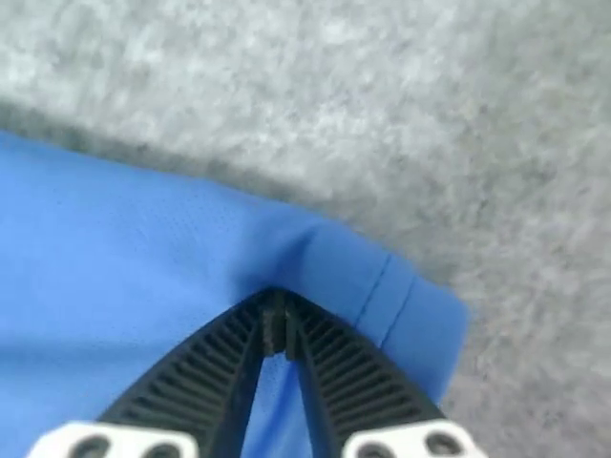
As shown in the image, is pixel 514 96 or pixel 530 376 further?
pixel 530 376

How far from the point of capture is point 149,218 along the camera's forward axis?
103mm

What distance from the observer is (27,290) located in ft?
0.352

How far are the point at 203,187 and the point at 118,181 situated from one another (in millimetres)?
19

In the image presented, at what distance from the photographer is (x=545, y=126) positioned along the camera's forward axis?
10.7cm

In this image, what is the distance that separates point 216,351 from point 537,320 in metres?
0.091

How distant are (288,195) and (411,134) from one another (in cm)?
3.4

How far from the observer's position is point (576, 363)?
0.426 ft

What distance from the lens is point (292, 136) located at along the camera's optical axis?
0.347 feet

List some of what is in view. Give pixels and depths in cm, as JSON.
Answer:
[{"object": "blue shirt", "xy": [124, 258], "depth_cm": 10.6}]

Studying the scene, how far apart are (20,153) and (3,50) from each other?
0.023 m

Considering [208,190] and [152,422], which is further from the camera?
[208,190]

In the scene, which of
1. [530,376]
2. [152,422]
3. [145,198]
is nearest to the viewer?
[152,422]

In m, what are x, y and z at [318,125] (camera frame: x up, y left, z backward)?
(0.026, -0.001, -0.105)

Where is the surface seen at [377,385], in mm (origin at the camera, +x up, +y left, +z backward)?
(-33, -13, -92)

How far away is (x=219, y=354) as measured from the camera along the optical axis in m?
0.099

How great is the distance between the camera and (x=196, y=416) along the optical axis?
0.083 m

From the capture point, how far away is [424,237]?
115mm
